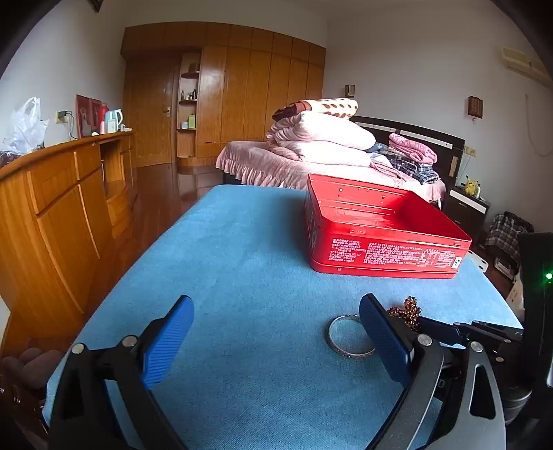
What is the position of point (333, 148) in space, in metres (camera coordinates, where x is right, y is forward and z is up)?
(0.352, 1.203, 0.538)

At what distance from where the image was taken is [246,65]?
2580mm

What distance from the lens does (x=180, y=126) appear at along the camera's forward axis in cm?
284.6

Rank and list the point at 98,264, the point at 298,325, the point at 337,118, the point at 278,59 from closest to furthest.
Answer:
the point at 298,325
the point at 98,264
the point at 337,118
the point at 278,59

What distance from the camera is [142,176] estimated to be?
2594 mm

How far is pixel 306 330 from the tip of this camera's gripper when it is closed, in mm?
70

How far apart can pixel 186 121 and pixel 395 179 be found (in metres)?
3.135

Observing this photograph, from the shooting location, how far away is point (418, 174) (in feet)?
4.800

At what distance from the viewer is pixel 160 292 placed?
19.1 cm

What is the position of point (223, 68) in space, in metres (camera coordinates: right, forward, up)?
(-0.827, 2.463, 2.605)

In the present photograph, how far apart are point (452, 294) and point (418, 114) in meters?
2.851

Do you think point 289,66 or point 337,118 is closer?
point 337,118

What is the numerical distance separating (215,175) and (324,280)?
2.861 meters

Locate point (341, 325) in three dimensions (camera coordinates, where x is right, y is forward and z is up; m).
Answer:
(0.060, 0.178, -0.083)

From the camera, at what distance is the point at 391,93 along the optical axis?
2.172 m

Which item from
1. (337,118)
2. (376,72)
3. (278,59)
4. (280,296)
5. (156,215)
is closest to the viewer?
(280,296)

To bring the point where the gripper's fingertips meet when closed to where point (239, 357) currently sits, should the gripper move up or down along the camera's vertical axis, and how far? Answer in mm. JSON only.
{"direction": "down", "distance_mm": 59}

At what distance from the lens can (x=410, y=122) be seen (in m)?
2.081

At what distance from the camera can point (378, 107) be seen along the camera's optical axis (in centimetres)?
244.7

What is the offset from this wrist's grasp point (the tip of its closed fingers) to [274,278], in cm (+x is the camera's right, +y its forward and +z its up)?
(-0.2, 10.2, -1.2)

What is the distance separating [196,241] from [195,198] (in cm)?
182.9

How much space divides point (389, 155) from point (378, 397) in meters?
2.068

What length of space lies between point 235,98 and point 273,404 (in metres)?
3.613

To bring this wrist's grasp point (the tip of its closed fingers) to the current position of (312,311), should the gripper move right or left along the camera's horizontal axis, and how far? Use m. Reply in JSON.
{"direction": "right", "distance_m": 0.035}

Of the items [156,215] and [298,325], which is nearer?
[298,325]

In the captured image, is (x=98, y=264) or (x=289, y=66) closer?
(x=98, y=264)

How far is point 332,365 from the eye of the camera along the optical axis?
0.466 ft
